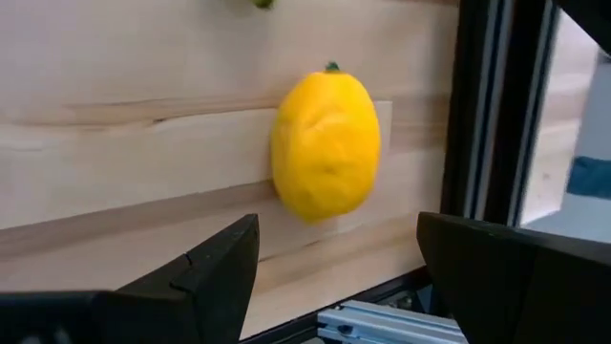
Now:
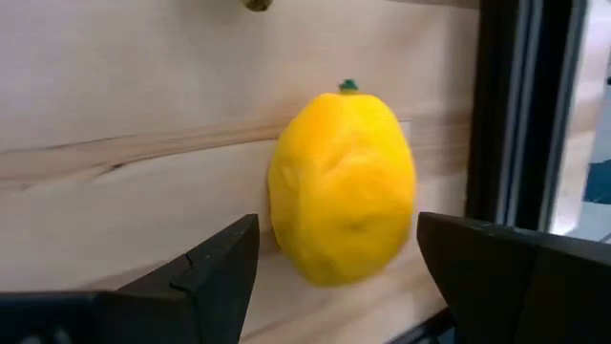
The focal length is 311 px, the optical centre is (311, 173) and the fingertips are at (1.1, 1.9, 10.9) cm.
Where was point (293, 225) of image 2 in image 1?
[283, 168]
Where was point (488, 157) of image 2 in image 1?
[460, 135]
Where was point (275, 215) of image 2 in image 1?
[274, 164]
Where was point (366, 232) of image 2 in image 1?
[338, 175]
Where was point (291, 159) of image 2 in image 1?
[284, 120]
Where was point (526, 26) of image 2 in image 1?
[496, 23]
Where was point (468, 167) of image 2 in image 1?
[446, 144]
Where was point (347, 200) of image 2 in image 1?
[323, 149]
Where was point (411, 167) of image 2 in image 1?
[378, 129]
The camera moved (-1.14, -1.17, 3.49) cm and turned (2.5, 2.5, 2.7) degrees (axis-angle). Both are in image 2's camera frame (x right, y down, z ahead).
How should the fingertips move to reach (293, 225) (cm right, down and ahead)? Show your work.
Same point in image 1: (283, 168)
Lens distortion: small
Corrected for the turn = (283, 168) rotated by (-2.5, -2.5, -2.7) degrees = (269, 183)
Parallax in y = 183 - 225 = -42 px
Pixels from centre = 183 - 173 = 10 px
Depth = (focal length × move down - pixels from centre × move ahead) / parallax = (311 × (-1.17) - 10 × 3.49) / (-42) = (-363.87 - 34.9) / (-42) = -398.77 / (-42) = 9.5 cm
Right of the camera = (x - centre x) × depth / focal length = (293 - 311) × 9.5 / 311 = -0.5 cm
Down from the camera = (y - centre y) × depth / focal length = (225 - 173) × 9.5 / 311 = 1.6 cm
From the fingertips = (right, down, depth) - fingertips = (-0.5, 1.6, 9.5) - (1.1, 1.9, 10.9) = (-1.6, -0.3, -1.4) cm
Between the fingers? yes
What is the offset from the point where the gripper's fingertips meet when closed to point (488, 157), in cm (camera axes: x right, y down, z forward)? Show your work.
Same point in image 1: (460, 135)
Lens distortion: small
Corrected for the turn = (460, 135) rotated by (-2.5, -2.5, -2.7) degrees = (441, 143)
Parallax in x = 441 - 488 = -47 px
Pixels from centre = 441 - 311 = 130 px
Depth = (focal length × move right - pixels from centre × move ahead) / parallax = (311 × (-1.14) - 130 × 3.49) / (-47) = (-354.54 - 453.7) / (-47) = -808.24 / (-47) = 17.2 cm
Right of the camera = (x - centre x) × depth / focal length = (488 - 311) × 17.2 / 311 = 9.8 cm
Down from the camera = (y - centre y) × depth / focal length = (157 - 173) × 17.2 / 311 = -0.9 cm
From the fingertips = (right, down, depth) - fingertips = (9.8, -0.9, 17.2) - (1.1, 1.9, 10.9) = (8.7, -2.8, 6.3) cm
Between the fingers? no
